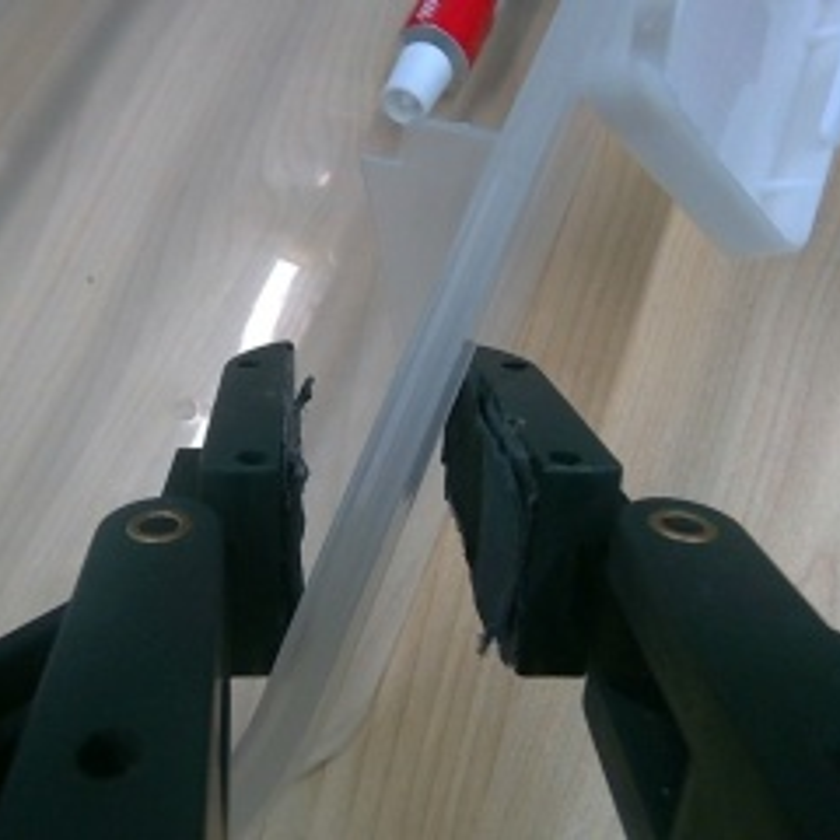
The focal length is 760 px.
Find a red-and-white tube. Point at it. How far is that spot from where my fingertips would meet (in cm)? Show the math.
Where the fingertips would meet: at (387, 463), depth ≈ 11.2 cm
Red-and-white tube: at (425, 64), depth ≈ 19.4 cm
Forward = object depth - fingertip depth = 19.4 - 11.2 = 8.2 cm
Right of the fingertips ≈ 1.8 cm
Down from the fingertips ≈ -9.8 cm
Distance = √(forward² + right² + down²) = √(8.2² + 1.8² + (-9.8)²) = 12.9 cm
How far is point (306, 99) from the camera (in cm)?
22.3
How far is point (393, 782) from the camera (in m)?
0.15
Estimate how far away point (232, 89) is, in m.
0.23
